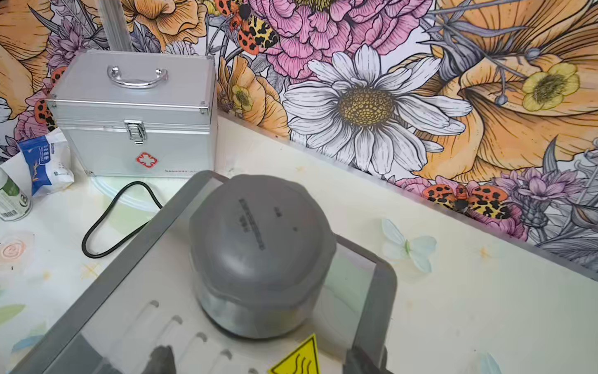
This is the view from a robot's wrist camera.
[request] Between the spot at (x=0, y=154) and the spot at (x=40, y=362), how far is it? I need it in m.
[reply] ~0.629 meters
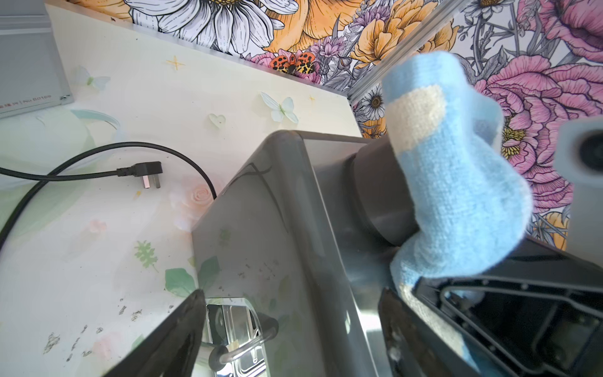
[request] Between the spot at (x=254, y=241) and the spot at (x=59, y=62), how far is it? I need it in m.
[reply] ~0.323 meters
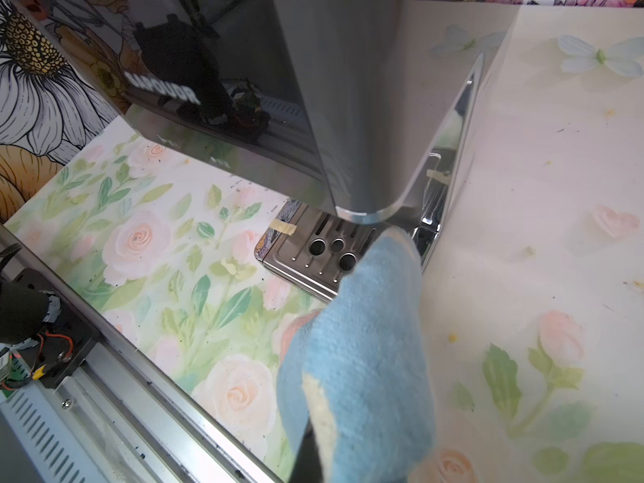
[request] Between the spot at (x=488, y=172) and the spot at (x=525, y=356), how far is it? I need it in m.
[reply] ~0.194 meters
